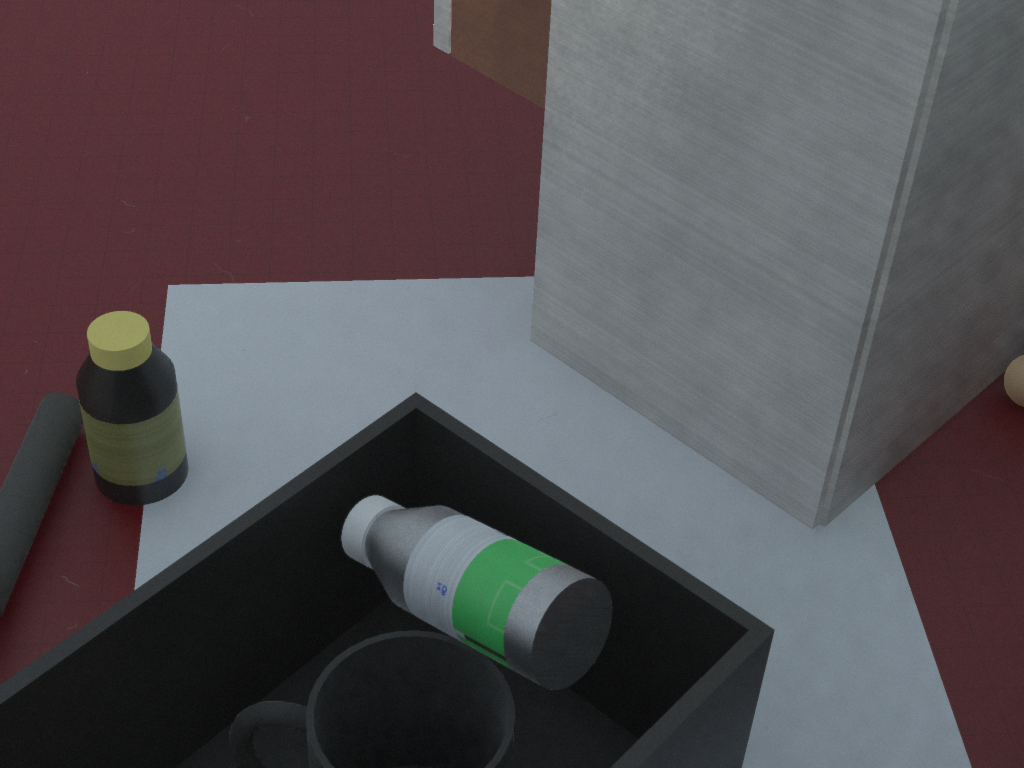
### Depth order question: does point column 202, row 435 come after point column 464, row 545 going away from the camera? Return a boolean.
True

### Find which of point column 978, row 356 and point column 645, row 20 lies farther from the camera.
Point column 978, row 356

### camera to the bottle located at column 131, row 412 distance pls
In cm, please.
79.8 centimetres

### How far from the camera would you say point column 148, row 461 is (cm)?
82.4 centimetres

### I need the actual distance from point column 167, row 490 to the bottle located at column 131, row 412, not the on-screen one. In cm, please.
6.3 centimetres

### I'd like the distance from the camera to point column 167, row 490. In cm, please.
84.5 centimetres

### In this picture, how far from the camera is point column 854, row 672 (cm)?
78.2 centimetres

